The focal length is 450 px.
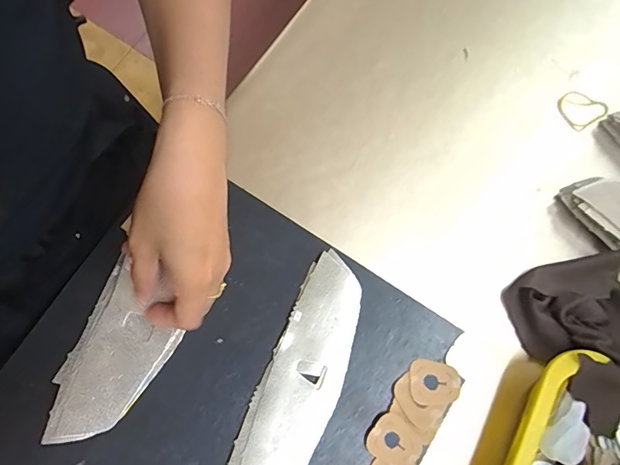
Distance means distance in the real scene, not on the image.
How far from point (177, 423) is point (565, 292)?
1.100 ft

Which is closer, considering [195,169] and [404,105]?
[195,169]

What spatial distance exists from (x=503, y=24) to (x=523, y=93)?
0.080 m

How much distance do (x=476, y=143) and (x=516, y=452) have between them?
26.8cm

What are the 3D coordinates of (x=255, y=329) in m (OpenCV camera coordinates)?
(-0.045, 0.077, 0.353)

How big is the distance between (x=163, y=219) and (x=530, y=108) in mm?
376

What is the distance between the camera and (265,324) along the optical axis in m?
0.356

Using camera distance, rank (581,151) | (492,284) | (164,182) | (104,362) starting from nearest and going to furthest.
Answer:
(164,182)
(104,362)
(492,284)
(581,151)

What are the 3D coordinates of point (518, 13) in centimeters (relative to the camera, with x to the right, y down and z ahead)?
(20.9, -22.2, 49.2)

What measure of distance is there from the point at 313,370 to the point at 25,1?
294 mm

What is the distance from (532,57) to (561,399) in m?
0.325

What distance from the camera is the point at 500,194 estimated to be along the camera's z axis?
17.27 inches

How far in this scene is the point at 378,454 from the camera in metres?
0.339

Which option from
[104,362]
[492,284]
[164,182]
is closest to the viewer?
[164,182]

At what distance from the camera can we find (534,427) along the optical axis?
35.3cm

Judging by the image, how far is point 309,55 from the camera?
0.444 metres

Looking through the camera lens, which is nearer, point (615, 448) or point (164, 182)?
point (164, 182)

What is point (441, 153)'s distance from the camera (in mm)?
443

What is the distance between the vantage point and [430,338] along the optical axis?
0.370 metres

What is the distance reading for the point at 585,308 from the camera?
0.393 meters

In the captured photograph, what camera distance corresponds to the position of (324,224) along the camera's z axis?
0.408m

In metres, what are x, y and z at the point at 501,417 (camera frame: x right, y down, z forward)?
(0.157, 0.153, 0.386)

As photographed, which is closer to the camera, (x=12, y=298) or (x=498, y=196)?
(x=12, y=298)
